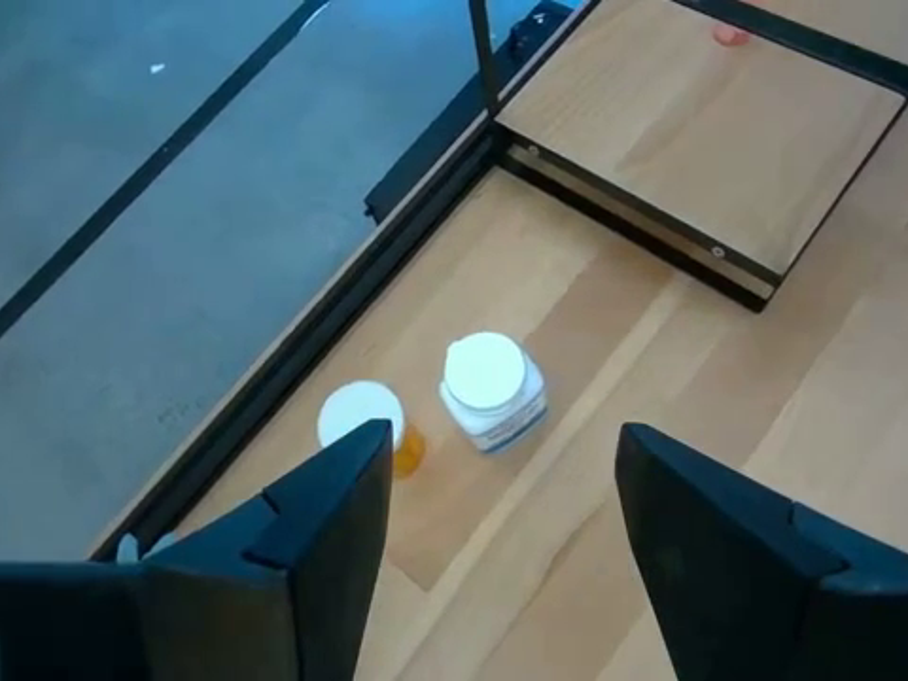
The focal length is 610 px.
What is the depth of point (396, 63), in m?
1.638
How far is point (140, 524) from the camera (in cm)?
36.8
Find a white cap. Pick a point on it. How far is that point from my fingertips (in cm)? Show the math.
Where the fingertips would meet: pixel (508, 453), depth: about 11.0 cm
White cap: pixel (487, 360), depth: about 29.4 cm
Forward = object depth - fingertip depth = 29.4 - 11.0 = 18.4 cm
Right of the fingertips: about 0.7 cm
Down from the fingertips: about -1.2 cm
Total distance = sqrt(forward^2 + right^2 + down^2) = sqrt(18.4^2 + 0.7^2 + (-1.2)^2) = 18.5 cm
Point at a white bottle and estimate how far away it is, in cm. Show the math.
Pixel: (494, 396)
Edge pixels: (453, 415), (529, 358)
Apparent size = sqrt((529 - 453)^2 + (415 - 358)^2) = 95 px
True size: about 4.7 cm
Distance = focal length * true size / apparent size = 610 * 4.7 / 95 = 30.2 cm
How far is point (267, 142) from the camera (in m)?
1.612
